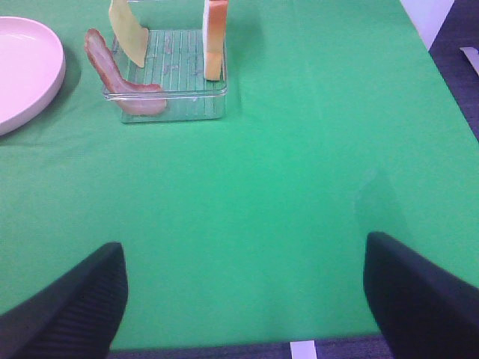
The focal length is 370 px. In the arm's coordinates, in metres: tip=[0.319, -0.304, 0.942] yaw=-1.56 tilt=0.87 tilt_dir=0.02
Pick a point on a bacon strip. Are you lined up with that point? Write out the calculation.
Bacon strip: pixel (100, 56)
Where the gripper would land if it went straight down: (235, 330)
Gap right in the image ~ -0.139 m
Gap up in the image ~ 0.259 m
Image right, in the arm's axes = (cos(yaw), sin(yaw)) = (cos(-1.56), sin(-1.56)) = (0.011, -1.000)
Image up, in the arm's axes = (-sin(yaw), cos(yaw)) = (1.000, 0.011)
Move = gap right * image right + gap up * image up = -0.139 * (0.011, -1.000) + 0.259 * (1.000, 0.011) = (0.257, 0.142) m
Goal = tip + move = (0.319, -0.304) + (0.257, 0.142) = (0.576, -0.162) m
Distance to move = sqrt(0.257**2 + 0.142**2) = 0.294 m
Lined up (within 0.02 m)? 0.294 >= 0.02, so no
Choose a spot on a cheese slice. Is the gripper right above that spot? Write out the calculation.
Cheese slice: pixel (215, 11)
Where the gripper would land if it went straight down: (235, 330)
Gap right in the image ~ -0.021 m
Gap up in the image ~ 0.295 m
Image right, in the arm's axes = (cos(yaw), sin(yaw)) = (cos(-1.56), sin(-1.56)) = (0.011, -1.000)
Image up, in the arm's axes = (-sin(yaw), cos(yaw)) = (1.000, 0.011)
Move = gap right * image right + gap up * image up = -0.021 * (0.011, -1.000) + 0.295 * (1.000, 0.011) = (0.295, 0.024) m
Goal = tip + move = (0.319, -0.304) + (0.295, 0.024) = (0.614, -0.280) m
Distance to move = sqrt(0.295**2 + 0.024**2) = 0.296 m
Lined up (within 0.02 m)? 0.296 >= 0.02, so no
